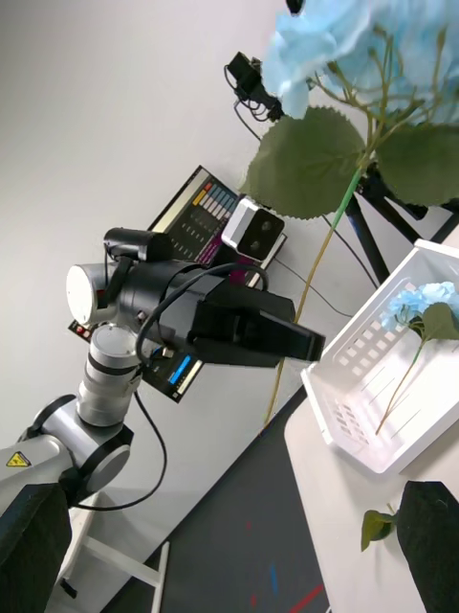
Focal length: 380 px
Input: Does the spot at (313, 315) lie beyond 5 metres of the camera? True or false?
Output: False
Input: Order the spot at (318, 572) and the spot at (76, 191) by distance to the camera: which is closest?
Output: The spot at (318, 572)
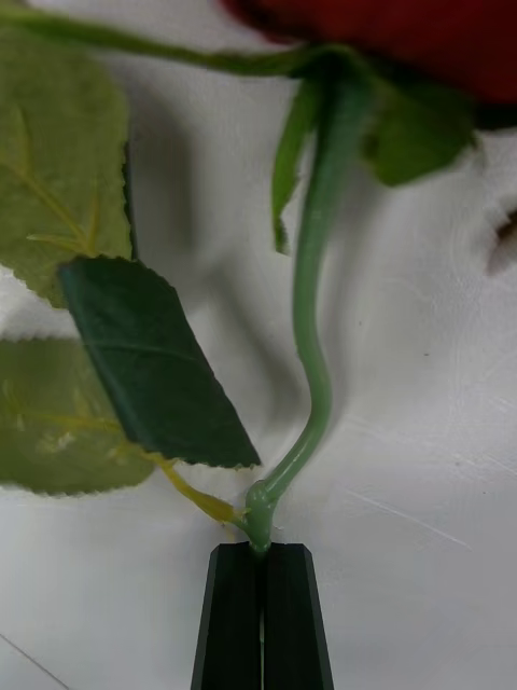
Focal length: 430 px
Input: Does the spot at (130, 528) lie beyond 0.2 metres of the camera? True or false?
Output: False
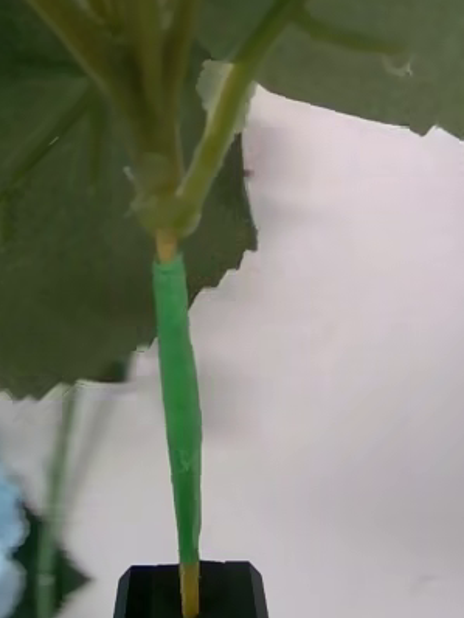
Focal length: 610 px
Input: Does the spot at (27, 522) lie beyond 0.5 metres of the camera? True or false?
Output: False
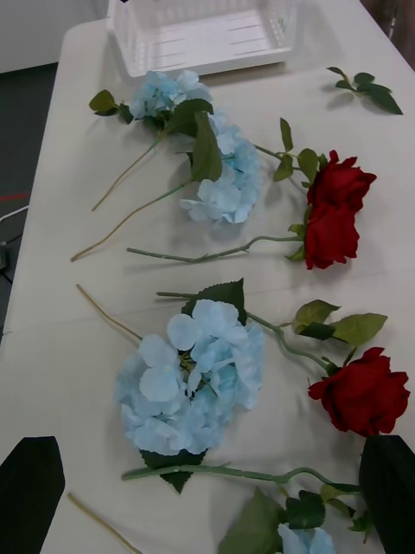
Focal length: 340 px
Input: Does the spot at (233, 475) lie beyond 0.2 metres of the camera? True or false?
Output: True
